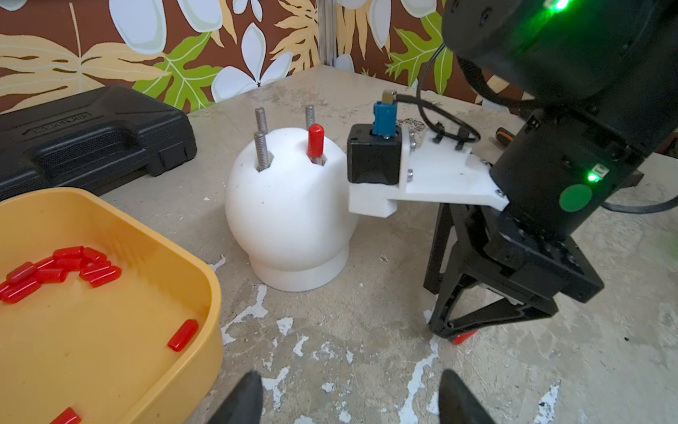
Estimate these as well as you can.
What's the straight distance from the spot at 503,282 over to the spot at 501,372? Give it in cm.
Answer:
Approximately 10.3cm
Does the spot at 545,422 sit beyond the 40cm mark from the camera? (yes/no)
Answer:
No
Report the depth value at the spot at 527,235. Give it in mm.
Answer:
Approximately 166mm
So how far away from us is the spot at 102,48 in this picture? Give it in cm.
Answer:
Approximately 49.1cm
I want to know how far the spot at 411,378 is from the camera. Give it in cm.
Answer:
Approximately 23.6cm
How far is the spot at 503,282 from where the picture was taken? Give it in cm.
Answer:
Approximately 17.6cm
